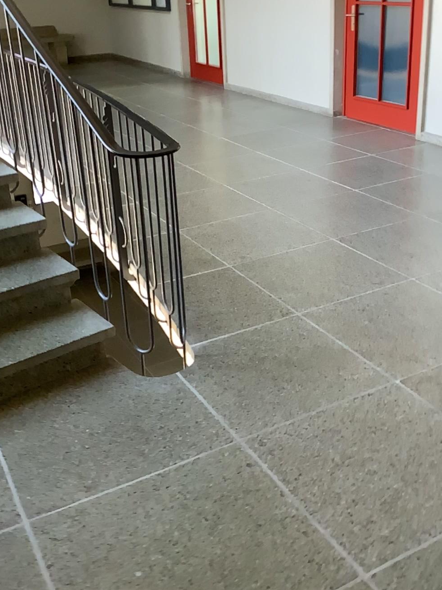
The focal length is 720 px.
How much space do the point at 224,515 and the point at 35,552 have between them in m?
0.54

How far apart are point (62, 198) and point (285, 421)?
1.36m

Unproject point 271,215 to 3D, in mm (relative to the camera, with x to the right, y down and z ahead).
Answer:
(322, -505, 4513)

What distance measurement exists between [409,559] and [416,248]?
2.25 metres

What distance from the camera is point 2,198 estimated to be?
136 inches

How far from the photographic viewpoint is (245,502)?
2215 mm

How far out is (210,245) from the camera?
4.11 meters

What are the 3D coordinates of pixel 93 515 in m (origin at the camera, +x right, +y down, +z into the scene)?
(-0.38, 0.65, 2.19)

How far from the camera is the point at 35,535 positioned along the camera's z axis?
2.13m

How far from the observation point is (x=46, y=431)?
2.59 m

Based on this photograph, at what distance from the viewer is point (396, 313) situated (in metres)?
3.26

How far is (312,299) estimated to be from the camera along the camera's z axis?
3426 mm

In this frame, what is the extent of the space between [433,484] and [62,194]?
1.89m

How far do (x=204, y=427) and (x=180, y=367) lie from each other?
0.42 meters

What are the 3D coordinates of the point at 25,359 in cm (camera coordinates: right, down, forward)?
(-75, 25, 281)

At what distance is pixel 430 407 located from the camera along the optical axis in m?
2.60

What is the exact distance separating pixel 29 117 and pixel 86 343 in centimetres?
108

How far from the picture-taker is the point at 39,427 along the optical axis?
261 cm
